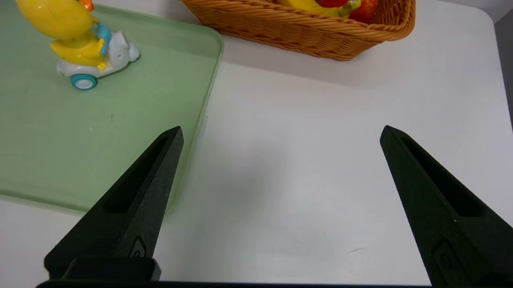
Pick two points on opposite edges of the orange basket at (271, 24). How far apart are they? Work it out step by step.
Physical span ~ 23.6 cm
Edges: (217, 30), (412, 30)
Span in the image = 412 - 217 = 195 px
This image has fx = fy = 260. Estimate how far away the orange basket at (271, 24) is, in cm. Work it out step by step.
Depth = focal length * physical span / span in the image = 260 * 23.6 / 195 = 31.5 cm
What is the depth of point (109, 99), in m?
0.316
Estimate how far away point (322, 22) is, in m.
0.271
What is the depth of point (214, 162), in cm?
29.8
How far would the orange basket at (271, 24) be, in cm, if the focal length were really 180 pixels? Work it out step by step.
Depth = focal length * physical span / span in the image = 180 * 23.6 / 195 = 21.8 cm
